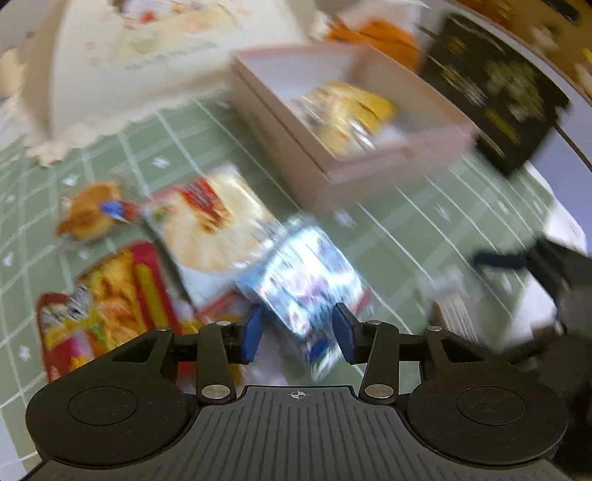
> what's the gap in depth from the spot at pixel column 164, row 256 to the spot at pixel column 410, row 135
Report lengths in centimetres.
11.1 centimeters
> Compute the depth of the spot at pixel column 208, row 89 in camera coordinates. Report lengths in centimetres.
29.2 centimeters
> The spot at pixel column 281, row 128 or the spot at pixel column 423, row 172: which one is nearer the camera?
The spot at pixel column 281, row 128
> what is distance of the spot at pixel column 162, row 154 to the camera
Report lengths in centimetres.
23.7 centimeters
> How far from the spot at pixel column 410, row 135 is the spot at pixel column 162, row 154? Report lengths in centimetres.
27.8 centimeters
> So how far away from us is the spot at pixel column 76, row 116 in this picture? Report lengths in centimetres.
22.8 centimeters
